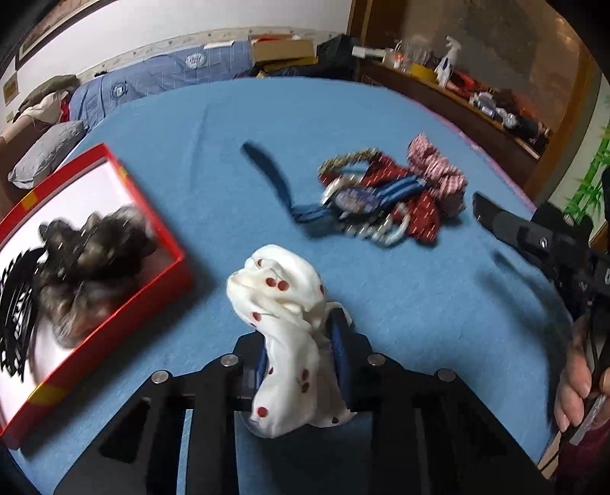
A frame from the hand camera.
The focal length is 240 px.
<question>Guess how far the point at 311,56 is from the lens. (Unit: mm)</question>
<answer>About 977 millimetres.</answer>
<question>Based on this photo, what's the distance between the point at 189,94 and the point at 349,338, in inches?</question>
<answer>It comes to 23.3 inches.</answer>
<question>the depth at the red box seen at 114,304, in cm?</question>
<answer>9.5 centimetres, roughly.</answer>
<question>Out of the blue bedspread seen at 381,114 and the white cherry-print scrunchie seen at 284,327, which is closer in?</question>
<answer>The white cherry-print scrunchie is closer to the camera.</answer>
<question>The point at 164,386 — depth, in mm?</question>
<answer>Estimated at 60 millimetres.</answer>
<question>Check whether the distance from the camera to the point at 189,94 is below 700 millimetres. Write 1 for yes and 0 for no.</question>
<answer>1</answer>
